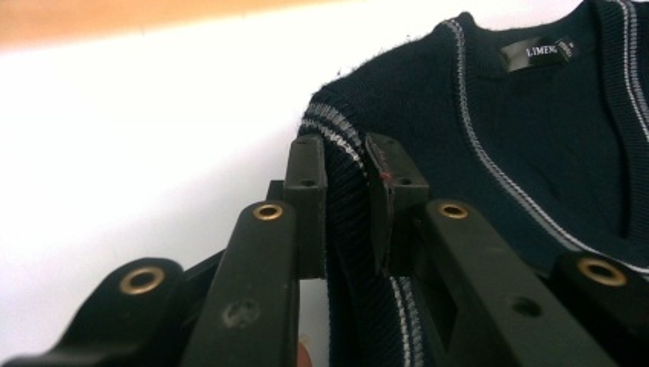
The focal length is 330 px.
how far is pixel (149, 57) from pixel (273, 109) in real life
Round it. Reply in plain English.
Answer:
The straight-line distance between pixel (273, 109) and pixel (149, 57) is 10 cm.
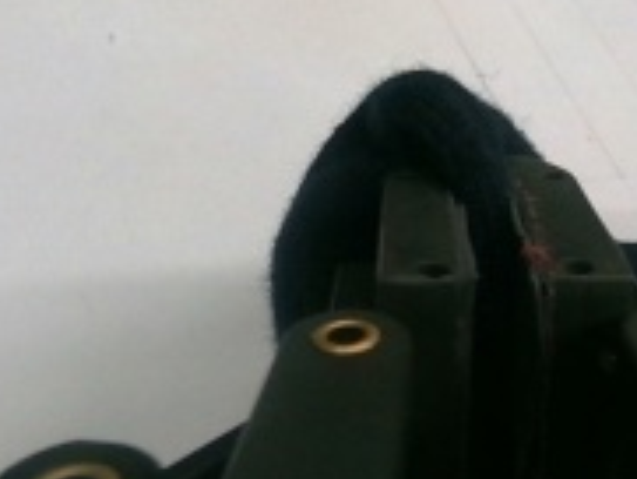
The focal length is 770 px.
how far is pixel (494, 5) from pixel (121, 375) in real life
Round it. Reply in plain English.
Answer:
The straight-line distance between pixel (121, 375) and pixel (494, 5) is 19 cm.
